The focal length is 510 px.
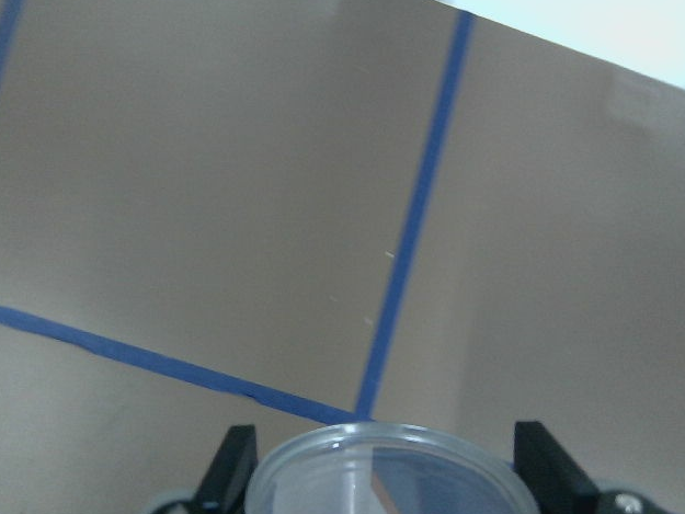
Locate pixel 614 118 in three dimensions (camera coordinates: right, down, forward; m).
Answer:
(0.161, -0.082, 0.301)

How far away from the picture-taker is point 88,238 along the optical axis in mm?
271

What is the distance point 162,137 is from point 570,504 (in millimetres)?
252

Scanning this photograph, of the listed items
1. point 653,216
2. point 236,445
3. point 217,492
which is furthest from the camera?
point 653,216

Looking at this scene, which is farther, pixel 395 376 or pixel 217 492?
pixel 395 376

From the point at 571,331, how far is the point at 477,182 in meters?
0.10

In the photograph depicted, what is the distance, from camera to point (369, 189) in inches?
11.23

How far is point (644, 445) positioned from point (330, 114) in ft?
0.85

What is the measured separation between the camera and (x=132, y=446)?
0.27m

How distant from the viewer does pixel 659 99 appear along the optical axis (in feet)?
1.00

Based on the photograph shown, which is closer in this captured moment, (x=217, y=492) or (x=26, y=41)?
(x=217, y=492)

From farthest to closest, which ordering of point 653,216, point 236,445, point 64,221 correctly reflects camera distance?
1. point 653,216
2. point 64,221
3. point 236,445

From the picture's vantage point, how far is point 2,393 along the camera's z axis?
26.3cm

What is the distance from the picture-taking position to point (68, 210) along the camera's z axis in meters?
0.27

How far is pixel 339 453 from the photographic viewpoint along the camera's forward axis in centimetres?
15.8

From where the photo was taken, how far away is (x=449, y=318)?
28.4 centimetres

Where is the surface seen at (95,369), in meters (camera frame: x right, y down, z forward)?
(-0.130, 0.060, 0.268)

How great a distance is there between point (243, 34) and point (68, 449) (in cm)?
24.3

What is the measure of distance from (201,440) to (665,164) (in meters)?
0.31

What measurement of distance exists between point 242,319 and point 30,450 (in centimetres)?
12.8

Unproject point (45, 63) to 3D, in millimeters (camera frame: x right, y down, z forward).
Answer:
(-160, -105, 274)

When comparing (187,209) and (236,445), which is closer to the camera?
(236,445)

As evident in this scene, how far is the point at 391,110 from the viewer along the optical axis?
11.43 inches
